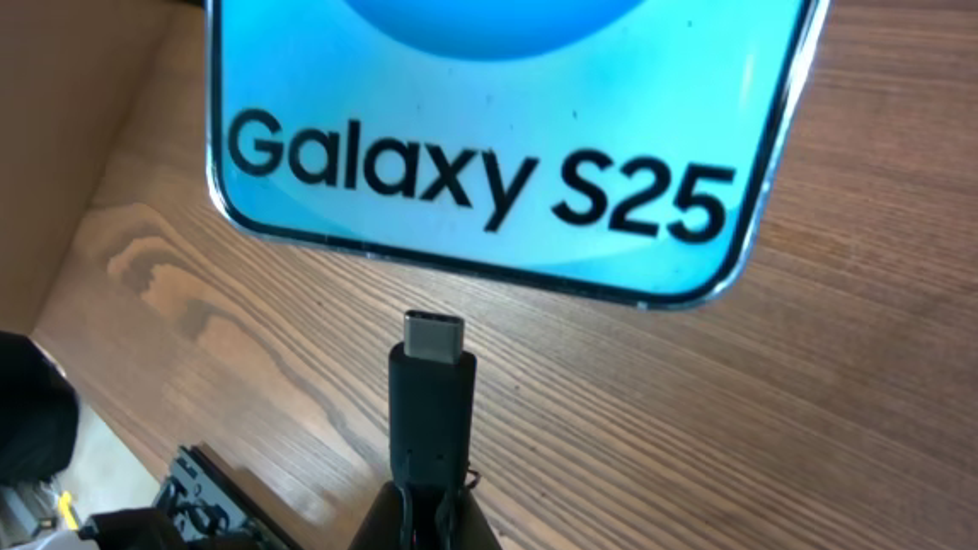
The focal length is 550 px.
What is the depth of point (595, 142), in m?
0.062
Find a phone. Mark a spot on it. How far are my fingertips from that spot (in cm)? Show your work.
Where the fingertips would meet: pixel (426, 508), depth ≈ 9.5 cm
Phone: pixel (522, 142), depth ≈ 6.4 cm
Forward = object depth - fingertip depth = 6.4 - 9.5 = -3.1 cm
Right of the fingertips ≈ 1.1 cm
Down from the fingertips ≈ -5.4 cm
Distance = sqrt(forward^2 + right^2 + down^2) = sqrt((-3.1)^2 + 1.1^2 + (-5.4)^2) = 6.3 cm
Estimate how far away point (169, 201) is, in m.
0.652
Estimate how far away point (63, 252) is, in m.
0.755
